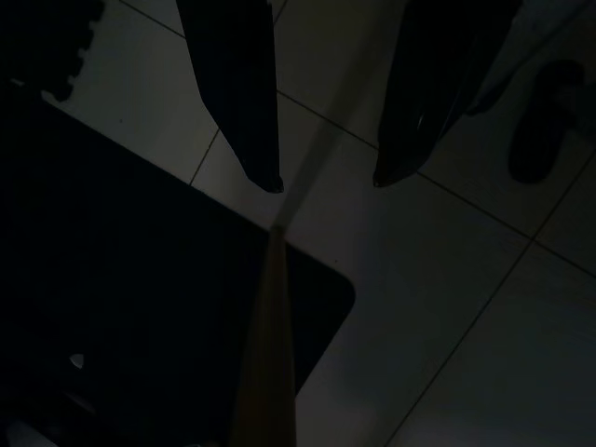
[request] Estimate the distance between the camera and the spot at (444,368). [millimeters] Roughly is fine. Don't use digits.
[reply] Seven hundred eleven millimetres.
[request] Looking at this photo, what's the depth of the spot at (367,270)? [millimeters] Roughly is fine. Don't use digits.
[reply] Six hundred ninety-six millimetres.
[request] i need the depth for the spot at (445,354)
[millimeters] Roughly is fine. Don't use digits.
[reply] Seven hundred six millimetres.
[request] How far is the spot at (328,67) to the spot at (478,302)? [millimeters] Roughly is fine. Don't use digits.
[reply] Five hundred twelve millimetres.
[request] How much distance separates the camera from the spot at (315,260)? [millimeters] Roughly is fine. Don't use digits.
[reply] Seven hundred three millimetres.
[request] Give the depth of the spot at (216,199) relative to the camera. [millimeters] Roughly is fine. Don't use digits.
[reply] Seven hundred twelve millimetres.
